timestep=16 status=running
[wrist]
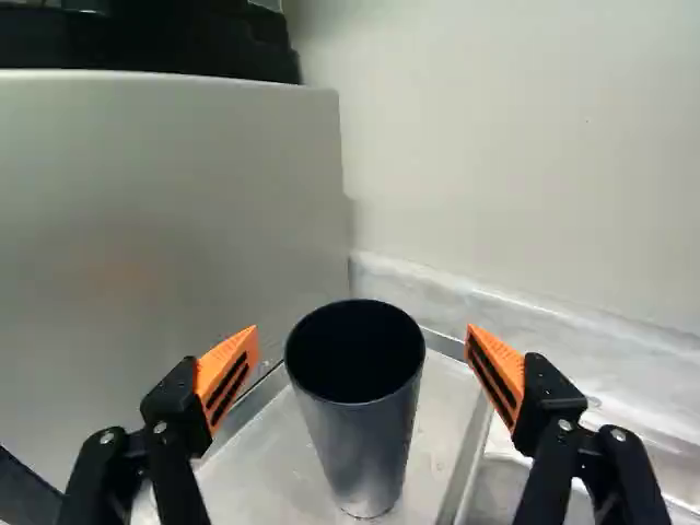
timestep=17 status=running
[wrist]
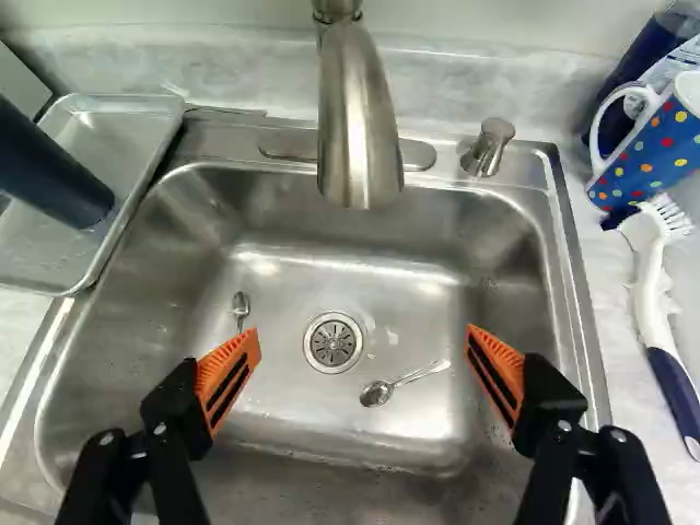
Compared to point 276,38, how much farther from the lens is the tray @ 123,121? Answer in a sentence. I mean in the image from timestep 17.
Measured from the camera, the tray @ 123,121 sits behind point 276,38 by 0.07 m.
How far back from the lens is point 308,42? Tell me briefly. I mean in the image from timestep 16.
The range from the camera to point 308,42 is 0.35 m.
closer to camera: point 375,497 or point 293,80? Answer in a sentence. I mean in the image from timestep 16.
Between point 375,497 and point 293,80, the one that comes first in depth is point 375,497.
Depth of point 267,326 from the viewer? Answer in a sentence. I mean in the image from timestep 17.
The distance between the camera and point 267,326 comes out to 0.50 m.
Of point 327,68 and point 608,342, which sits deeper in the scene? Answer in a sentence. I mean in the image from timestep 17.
Of point 327,68 and point 608,342, the more distant from the viewpoint is point 608,342.
